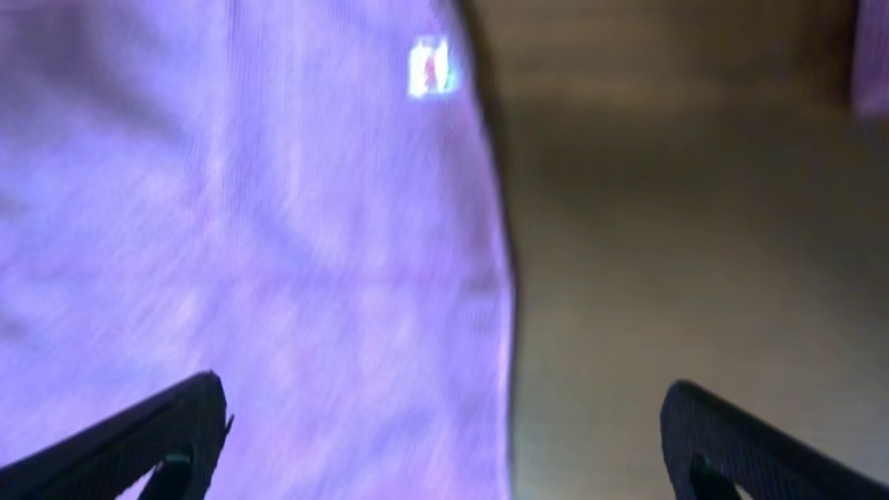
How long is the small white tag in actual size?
2.9 centimeters

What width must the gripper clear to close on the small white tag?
2.1 centimeters

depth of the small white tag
21.4 centimeters

